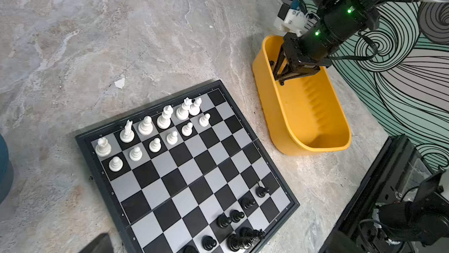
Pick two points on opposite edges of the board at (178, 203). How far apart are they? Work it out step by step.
Real span ≈ 24.8 cm
Edge pixels: (118, 231), (272, 161)
Span in the image = √((272 − 118)² + (231 − 161)²) = 169 px
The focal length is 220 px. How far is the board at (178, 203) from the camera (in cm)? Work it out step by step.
Depth = focal length × real span / span in the image = 220 × 24.8 / 169 = 32.3 cm
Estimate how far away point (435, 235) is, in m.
0.339
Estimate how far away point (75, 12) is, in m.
0.385
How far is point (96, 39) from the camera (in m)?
0.379
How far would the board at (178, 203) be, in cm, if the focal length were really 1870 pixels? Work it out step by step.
Depth = focal length × real span / span in the image = 1870 × 24.8 / 169 = 274.4 cm
